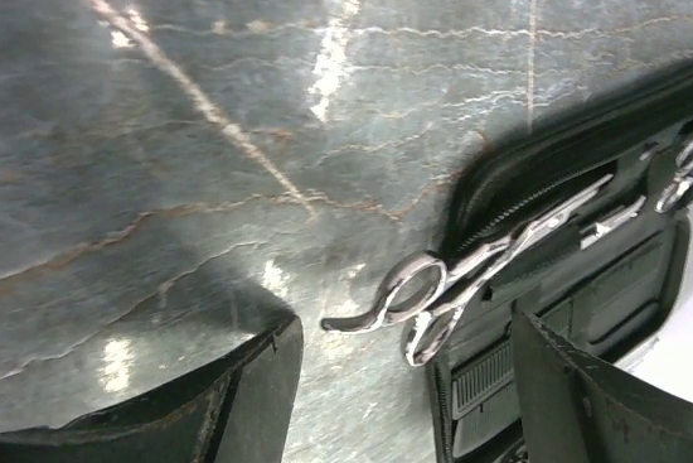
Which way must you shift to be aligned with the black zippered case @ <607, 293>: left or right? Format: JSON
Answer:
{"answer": "right"}
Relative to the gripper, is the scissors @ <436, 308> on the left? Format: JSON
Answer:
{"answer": false}
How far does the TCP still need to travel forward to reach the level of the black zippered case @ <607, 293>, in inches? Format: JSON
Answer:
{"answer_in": 3.8}
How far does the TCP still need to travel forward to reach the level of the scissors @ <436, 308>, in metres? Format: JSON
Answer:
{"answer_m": 0.022}
